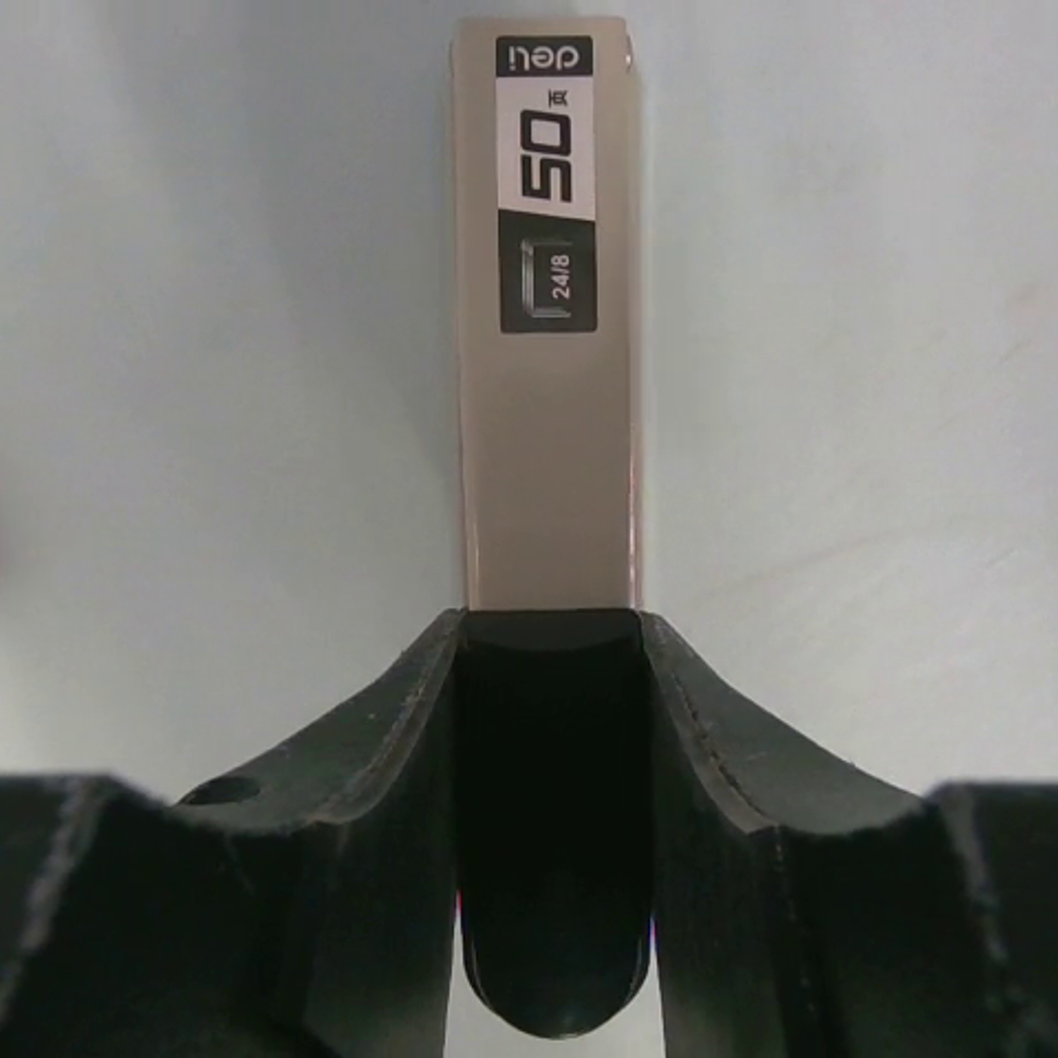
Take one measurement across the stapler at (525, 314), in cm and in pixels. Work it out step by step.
Real span ≈ 2.4 cm
Edges: (456, 316), (634, 312)
Span in pixels = √((634 - 456)² + (316 - 312)²) = 178 px
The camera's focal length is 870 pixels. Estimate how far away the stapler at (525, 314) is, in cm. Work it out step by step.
Distance = focal length × real span / span in pixels = 870 × 2.4 / 178 = 11.7 cm
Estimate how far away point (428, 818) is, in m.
0.103
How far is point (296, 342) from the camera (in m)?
0.161
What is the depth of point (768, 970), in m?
0.061
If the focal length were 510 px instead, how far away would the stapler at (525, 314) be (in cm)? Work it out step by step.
Distance = focal length × real span / span in pixels = 510 × 2.4 / 178 = 6.9 cm
